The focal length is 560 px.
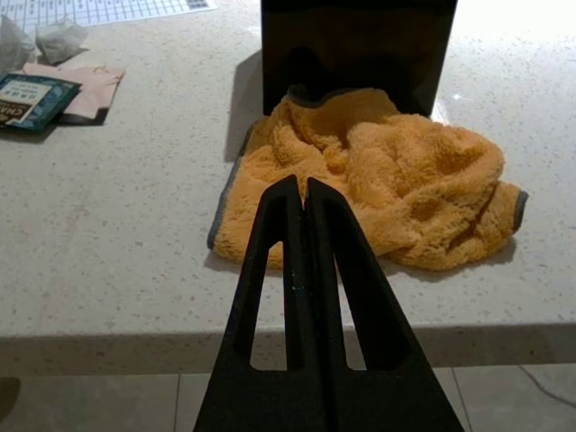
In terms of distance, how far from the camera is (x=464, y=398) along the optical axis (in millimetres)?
1150

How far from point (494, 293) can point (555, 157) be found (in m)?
0.151

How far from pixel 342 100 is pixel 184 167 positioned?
0.406ft

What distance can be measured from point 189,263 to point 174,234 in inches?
1.08

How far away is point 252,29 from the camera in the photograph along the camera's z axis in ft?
1.880

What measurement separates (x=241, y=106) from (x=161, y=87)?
7.8 centimetres

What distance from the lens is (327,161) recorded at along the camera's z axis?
1.262 feet

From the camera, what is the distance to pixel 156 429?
1.085 m

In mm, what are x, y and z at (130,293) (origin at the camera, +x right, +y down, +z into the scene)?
(-87, 43, 304)

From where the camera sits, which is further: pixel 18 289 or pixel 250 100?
pixel 250 100

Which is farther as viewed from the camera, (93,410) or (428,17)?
(93,410)

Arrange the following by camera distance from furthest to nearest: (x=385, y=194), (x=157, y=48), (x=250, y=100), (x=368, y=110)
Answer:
(x=157, y=48) → (x=250, y=100) → (x=368, y=110) → (x=385, y=194)

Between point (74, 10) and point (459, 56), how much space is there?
0.413m

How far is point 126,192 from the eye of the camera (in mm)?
369

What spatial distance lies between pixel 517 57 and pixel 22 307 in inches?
18.53

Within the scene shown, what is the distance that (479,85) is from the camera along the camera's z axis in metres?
0.490

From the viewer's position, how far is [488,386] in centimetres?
117.4

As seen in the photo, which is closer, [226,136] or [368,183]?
[368,183]

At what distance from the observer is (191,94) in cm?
47.3

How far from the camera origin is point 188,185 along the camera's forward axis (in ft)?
1.237

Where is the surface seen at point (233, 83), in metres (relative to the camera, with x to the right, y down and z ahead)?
(-0.048, -0.116, 0.488)

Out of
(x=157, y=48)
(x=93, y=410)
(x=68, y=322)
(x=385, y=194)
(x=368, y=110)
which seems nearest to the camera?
(x=68, y=322)

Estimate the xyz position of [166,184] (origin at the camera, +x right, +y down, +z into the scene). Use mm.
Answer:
(-83, -22, 376)
